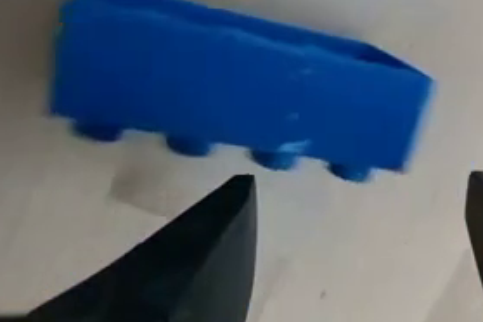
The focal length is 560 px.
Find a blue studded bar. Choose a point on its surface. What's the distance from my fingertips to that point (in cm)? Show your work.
Where the fingertips would meet: pixel (356, 207), depth ≈ 10.9 cm
Blue studded bar: pixel (238, 87), depth ≈ 9.2 cm
Ahead = object depth - fingertip depth = 9.2 - 10.9 = -1.7 cm
Right of the fingertips ≈ -2.1 cm
Down from the fingertips ≈ -2.3 cm
Total distance = sqrt(ahead^2 + right^2 + down^2) = sqrt((-1.7)^2 + (-2.1)^2 + (-2.3)^2) = 3.5 cm
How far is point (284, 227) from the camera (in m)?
0.140
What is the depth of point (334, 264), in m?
0.147
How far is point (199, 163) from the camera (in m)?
0.130
